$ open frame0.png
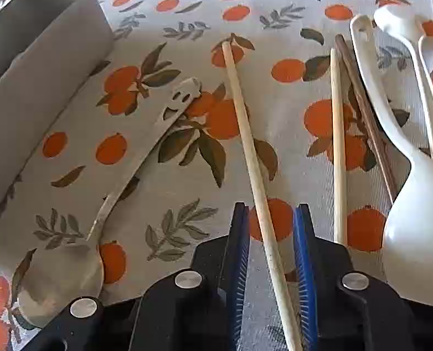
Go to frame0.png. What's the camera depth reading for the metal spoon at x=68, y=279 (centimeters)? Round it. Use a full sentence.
The metal spoon at x=68, y=279 is at a depth of 16 cm.
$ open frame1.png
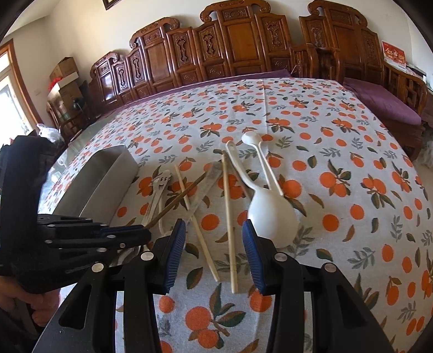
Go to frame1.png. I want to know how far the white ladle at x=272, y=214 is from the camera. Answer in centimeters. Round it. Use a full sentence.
The camera sees the white ladle at x=272, y=214 at a depth of 15 cm.
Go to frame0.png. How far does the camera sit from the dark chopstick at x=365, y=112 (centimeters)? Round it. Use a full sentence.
From the lens, the dark chopstick at x=365, y=112 is about 16 cm away.
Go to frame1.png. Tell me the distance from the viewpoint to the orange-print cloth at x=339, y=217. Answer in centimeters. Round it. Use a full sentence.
From where the picture was taken, the orange-print cloth at x=339, y=217 is about 15 cm away.
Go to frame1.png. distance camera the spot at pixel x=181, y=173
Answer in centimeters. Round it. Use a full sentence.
The range from the camera to the spot at pixel x=181, y=173 is 27 cm.
